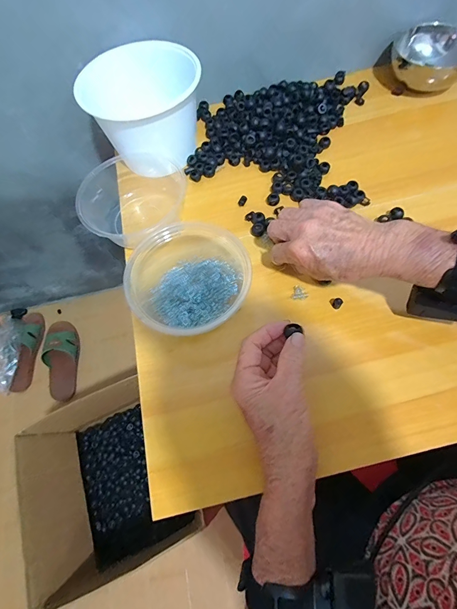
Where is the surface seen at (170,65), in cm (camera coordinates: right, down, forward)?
(-7.9, -32.5, 43.1)

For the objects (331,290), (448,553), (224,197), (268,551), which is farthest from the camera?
(224,197)

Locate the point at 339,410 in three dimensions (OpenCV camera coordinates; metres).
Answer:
(0.116, 0.112, 0.334)

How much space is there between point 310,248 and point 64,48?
0.458 m

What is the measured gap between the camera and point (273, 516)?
24.2 cm

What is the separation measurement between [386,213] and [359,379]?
0.749ft

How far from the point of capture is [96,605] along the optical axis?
65.6cm

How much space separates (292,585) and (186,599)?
614mm

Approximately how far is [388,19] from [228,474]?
28.73 inches

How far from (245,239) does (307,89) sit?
0.978ft

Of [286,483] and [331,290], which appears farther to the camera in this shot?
[331,290]

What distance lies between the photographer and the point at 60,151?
567 millimetres

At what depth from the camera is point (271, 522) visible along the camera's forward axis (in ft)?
0.793

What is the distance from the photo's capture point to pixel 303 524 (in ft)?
0.809

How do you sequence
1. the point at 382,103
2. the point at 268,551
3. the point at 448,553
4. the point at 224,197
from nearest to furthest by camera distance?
the point at 268,551 < the point at 448,553 < the point at 224,197 < the point at 382,103

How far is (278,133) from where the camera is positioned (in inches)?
18.96

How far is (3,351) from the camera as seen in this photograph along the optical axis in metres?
0.831

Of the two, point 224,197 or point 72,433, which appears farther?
point 72,433

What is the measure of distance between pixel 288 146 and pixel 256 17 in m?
0.185

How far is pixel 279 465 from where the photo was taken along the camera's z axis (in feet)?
0.822

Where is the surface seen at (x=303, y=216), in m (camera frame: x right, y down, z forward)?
(0.080, -0.094, 0.338)

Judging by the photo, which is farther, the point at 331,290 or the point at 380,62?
the point at 380,62

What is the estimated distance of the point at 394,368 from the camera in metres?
0.350
